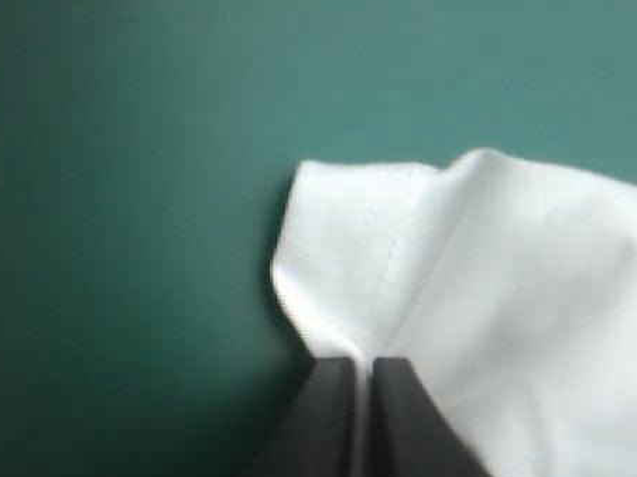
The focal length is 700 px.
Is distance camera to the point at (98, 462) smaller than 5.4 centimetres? Nope.
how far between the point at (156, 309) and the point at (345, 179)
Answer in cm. Approximately 4.1 centimetres.
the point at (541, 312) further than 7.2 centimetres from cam Yep.
